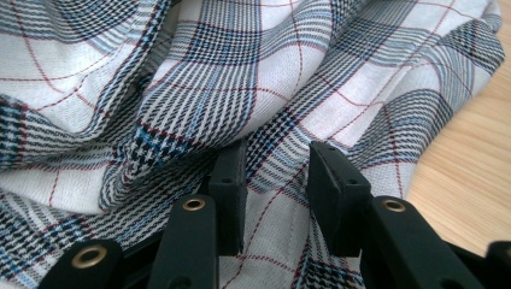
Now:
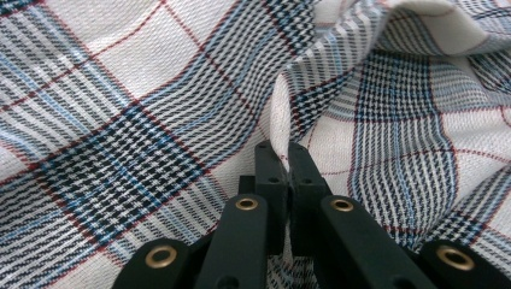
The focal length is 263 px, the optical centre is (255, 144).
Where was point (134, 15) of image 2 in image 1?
out of view
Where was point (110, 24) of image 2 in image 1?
out of view
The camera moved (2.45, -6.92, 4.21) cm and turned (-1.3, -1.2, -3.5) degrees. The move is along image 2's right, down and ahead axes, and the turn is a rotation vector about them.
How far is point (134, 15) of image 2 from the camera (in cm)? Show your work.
Match in image 1: out of view, so can't triangulate
Depth by eye ≈ 11.6 cm
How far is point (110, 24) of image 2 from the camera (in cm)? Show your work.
Match in image 1: out of view, so can't triangulate
Depth by eye ≈ 11.3 cm
